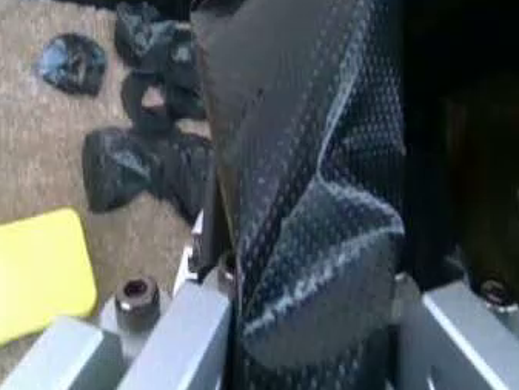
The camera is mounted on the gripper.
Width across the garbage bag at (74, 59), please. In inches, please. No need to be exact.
2 inches
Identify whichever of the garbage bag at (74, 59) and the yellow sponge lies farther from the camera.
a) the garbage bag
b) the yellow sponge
a)
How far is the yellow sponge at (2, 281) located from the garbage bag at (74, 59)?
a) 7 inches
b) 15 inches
a)
